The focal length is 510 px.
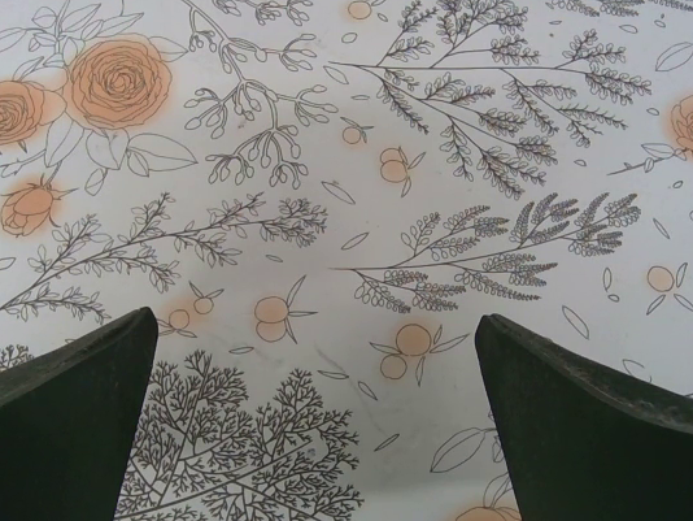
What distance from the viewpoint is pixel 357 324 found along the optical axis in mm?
169

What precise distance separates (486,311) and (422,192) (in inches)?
1.83

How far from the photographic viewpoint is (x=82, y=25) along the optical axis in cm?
19.1

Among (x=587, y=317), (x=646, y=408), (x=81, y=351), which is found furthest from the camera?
(x=587, y=317)

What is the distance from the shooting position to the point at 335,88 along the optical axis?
191 millimetres

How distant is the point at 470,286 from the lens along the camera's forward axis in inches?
6.91

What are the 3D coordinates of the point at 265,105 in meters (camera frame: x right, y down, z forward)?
(-0.030, -0.057, 0.187)

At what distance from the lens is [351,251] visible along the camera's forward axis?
176 millimetres

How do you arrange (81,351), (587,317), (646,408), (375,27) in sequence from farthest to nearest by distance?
(375,27), (587,317), (81,351), (646,408)

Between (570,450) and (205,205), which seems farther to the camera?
(205,205)

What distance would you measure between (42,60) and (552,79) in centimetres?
19.4

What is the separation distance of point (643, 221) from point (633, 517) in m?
0.136

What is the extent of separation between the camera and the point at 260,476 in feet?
0.510

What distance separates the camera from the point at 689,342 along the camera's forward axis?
176 millimetres

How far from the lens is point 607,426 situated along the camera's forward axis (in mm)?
84

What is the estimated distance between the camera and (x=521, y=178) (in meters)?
0.187

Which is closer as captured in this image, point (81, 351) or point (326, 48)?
point (81, 351)

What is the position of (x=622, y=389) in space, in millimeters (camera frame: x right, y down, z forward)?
(49, 23, 93)

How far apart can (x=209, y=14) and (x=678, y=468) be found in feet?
0.662

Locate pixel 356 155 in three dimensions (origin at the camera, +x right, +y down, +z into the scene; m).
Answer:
(0.003, -0.038, 0.185)

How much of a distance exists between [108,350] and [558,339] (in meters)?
0.139

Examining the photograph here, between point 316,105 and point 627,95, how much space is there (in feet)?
0.392

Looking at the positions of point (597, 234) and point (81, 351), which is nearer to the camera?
point (81, 351)
